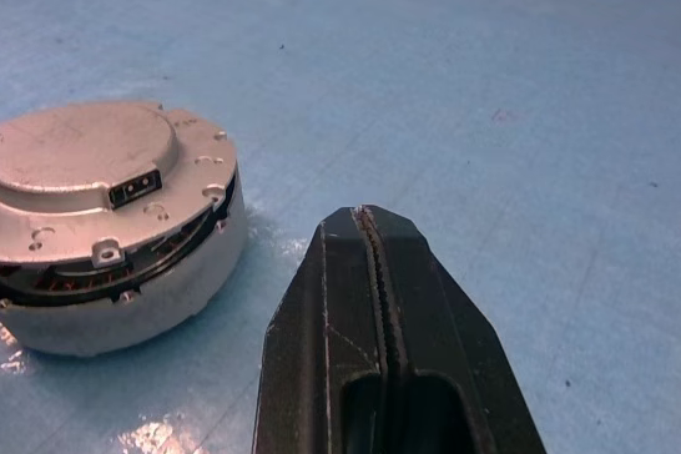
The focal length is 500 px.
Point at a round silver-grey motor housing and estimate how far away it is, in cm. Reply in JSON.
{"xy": [91, 220], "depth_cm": 14.6}
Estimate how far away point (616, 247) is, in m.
0.197
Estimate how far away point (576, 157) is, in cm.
23.8
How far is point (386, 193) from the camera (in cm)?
22.9
